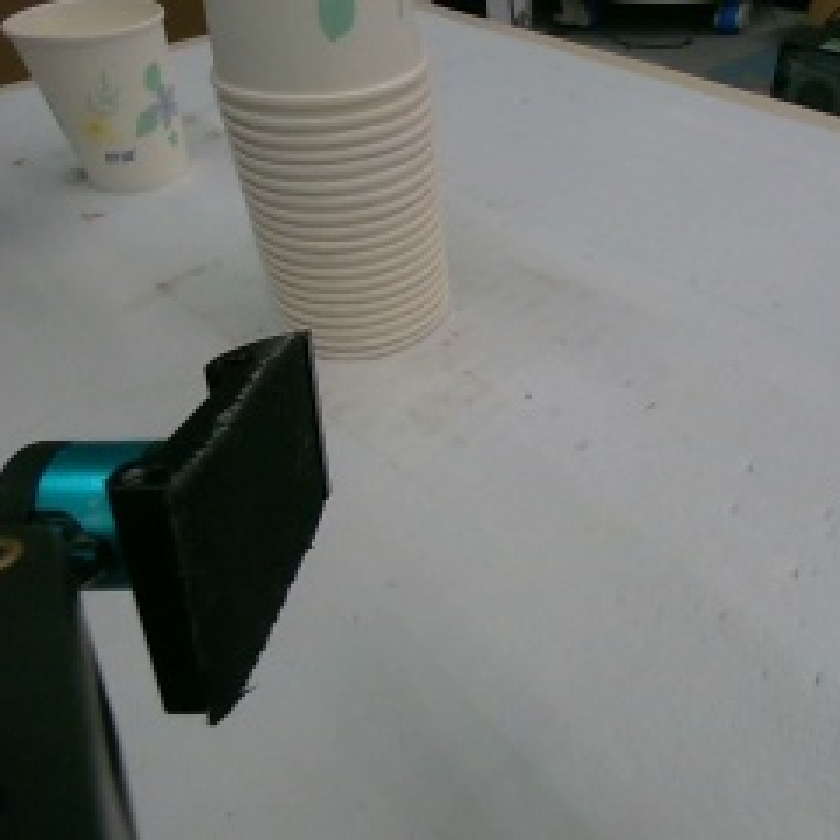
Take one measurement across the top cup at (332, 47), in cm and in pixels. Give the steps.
True size: about 6.2 cm
Edges: (215, 47), (418, 47)
Size in pixels = 418 - 215 = 203 px
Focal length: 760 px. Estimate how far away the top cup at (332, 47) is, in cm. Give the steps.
Depth = focal length * true size / size in pixels = 760 * 6.2 / 203 = 23.2 cm
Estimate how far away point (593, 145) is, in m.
0.443
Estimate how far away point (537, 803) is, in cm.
17.5
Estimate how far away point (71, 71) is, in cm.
35.8
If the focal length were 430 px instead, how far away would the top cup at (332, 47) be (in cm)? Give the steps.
Depth = focal length * true size / size in pixels = 430 * 6.2 / 203 = 13.1 cm
